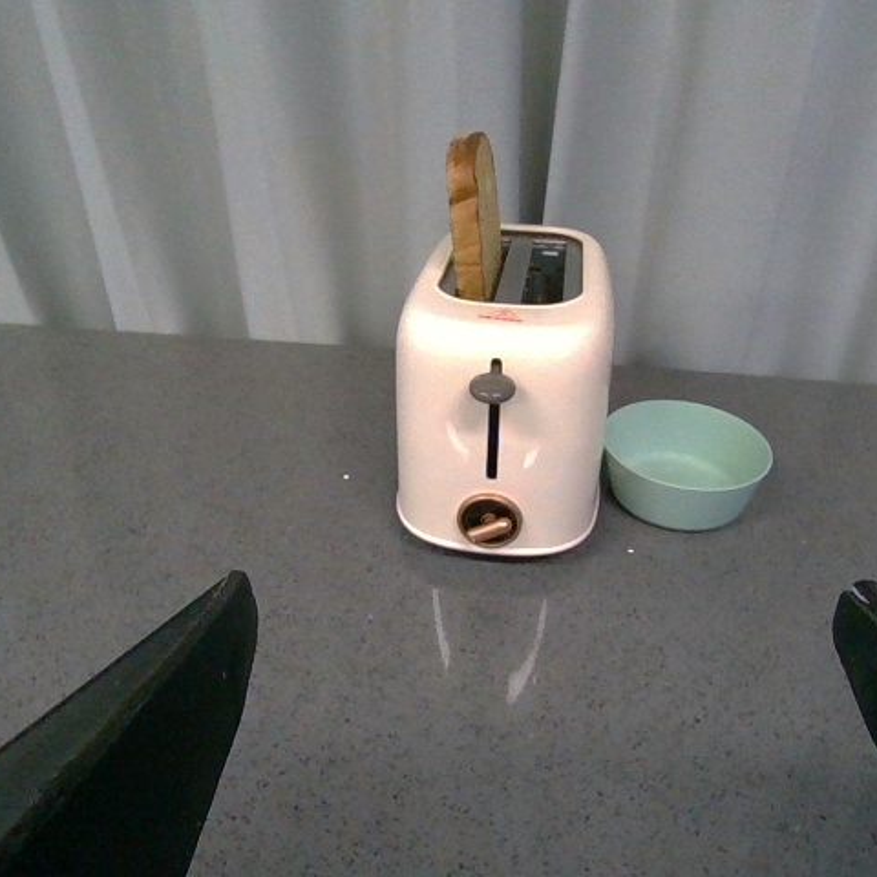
jaw tip to the cream toaster at x=501, y=375 distance	28 cm
